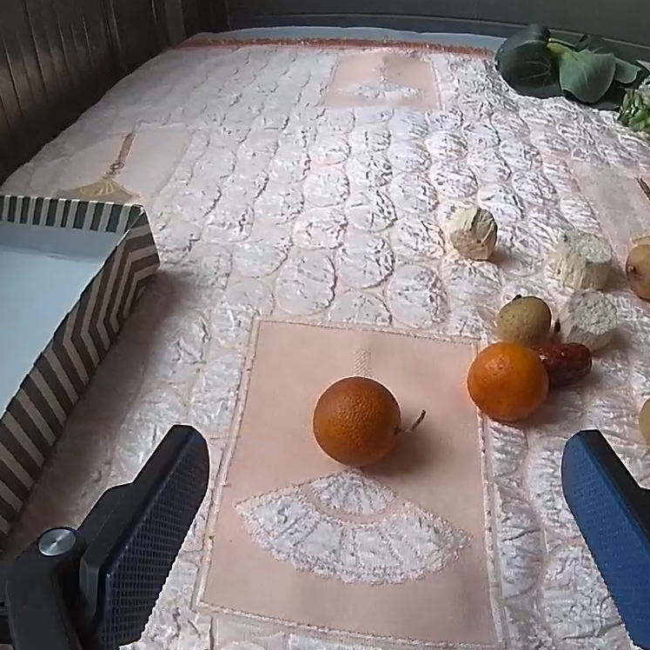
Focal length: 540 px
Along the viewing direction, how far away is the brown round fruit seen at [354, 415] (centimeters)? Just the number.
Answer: 17.6
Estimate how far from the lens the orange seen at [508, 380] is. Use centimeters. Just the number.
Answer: 19.3
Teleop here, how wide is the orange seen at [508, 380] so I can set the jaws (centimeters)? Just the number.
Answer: 3.0
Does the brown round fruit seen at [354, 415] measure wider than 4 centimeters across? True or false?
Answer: false
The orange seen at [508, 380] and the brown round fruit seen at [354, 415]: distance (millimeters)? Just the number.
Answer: 59
